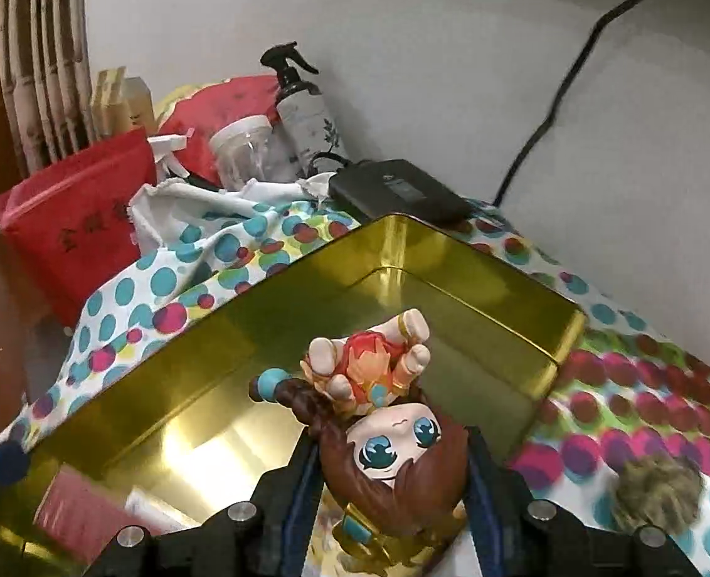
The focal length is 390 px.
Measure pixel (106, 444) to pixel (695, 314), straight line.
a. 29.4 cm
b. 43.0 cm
b
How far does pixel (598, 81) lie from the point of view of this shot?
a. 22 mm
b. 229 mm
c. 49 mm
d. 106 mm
b
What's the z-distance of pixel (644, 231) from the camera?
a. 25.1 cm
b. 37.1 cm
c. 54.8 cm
a
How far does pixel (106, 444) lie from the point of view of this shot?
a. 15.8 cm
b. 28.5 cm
a
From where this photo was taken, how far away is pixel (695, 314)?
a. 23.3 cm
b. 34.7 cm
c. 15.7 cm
a
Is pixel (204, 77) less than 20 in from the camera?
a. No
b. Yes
a
